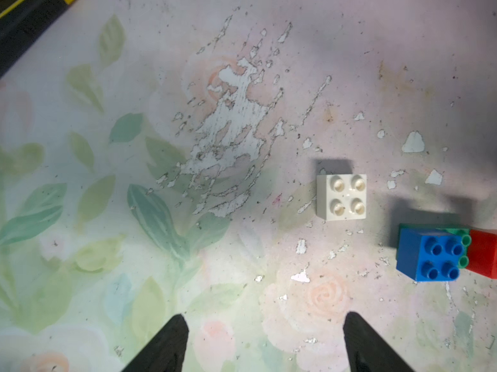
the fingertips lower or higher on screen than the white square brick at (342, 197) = Lower.
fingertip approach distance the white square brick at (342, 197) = 3 inches.
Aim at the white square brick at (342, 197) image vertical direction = Up.
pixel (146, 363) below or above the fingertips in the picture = Below.
